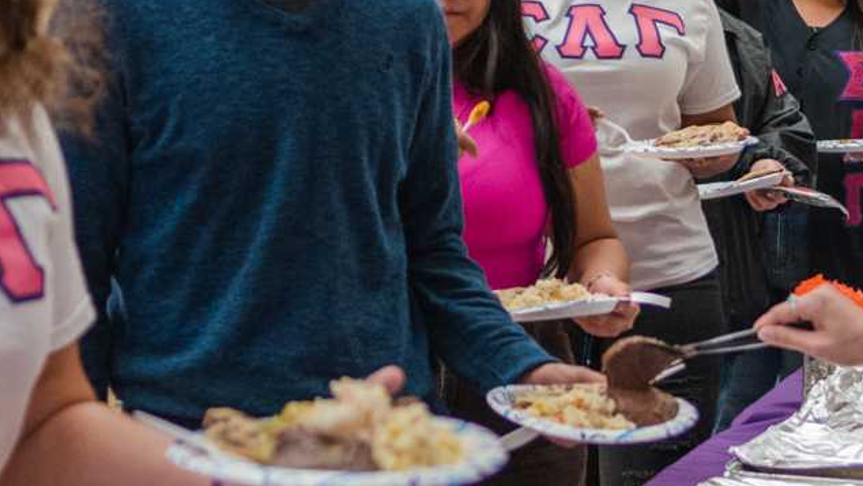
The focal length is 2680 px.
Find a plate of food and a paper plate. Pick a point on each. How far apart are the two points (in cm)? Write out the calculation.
Plate of food: at (342, 447), depth ≈ 204.8 cm
Paper plate: at (347, 479), depth ≈ 196.7 cm
Gap in the image plane ≈ 2.0 cm
Depth gap = 204.8 − 196.7 = 8.1 cm
Straight-line distance = √(gap in the image plane² + depth gap²) = √(2.0² + 8.1²) = 8.3 cm
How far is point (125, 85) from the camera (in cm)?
278.6
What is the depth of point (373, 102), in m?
2.898
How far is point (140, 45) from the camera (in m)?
2.787
